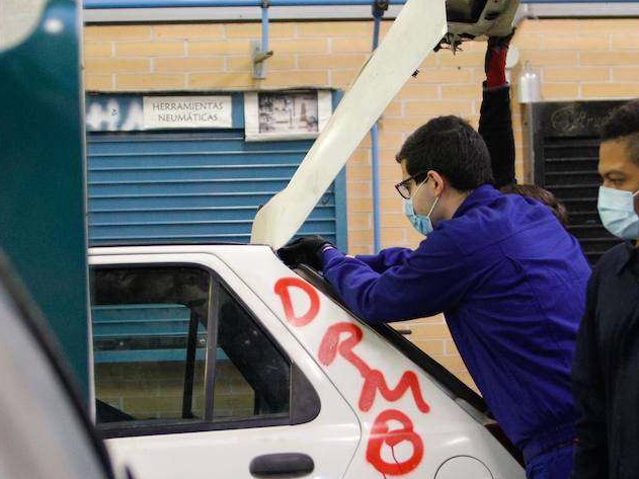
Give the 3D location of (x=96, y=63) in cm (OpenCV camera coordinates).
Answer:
(-127, -100, 820)

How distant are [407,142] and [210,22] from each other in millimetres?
3775

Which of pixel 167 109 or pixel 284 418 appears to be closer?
pixel 284 418

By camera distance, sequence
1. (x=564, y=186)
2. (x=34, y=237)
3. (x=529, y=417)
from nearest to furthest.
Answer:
(x=34, y=237) < (x=529, y=417) < (x=564, y=186)

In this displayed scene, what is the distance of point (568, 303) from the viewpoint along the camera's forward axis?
4.32 metres

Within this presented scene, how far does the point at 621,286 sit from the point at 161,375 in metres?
1.57

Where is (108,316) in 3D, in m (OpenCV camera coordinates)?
(-0.68, 0.25, 4.64)

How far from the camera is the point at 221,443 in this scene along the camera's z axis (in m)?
4.38

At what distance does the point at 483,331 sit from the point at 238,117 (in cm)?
401

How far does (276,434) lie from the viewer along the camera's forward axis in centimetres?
439

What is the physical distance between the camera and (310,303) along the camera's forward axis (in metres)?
4.56

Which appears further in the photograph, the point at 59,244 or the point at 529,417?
the point at 529,417

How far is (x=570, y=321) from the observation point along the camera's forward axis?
4294 millimetres

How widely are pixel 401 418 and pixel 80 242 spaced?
220 centimetres

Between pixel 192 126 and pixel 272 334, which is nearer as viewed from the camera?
pixel 272 334

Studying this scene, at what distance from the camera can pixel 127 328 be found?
4628mm

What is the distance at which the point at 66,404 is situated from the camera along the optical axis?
1.48 metres

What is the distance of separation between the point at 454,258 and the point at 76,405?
2.88 meters

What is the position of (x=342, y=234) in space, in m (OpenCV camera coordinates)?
(0.13, -0.03, 8.07)

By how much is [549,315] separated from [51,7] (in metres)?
2.22

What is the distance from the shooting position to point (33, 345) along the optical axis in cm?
146

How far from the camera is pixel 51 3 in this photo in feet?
8.16

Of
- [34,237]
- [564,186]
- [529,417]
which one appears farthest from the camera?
[564,186]
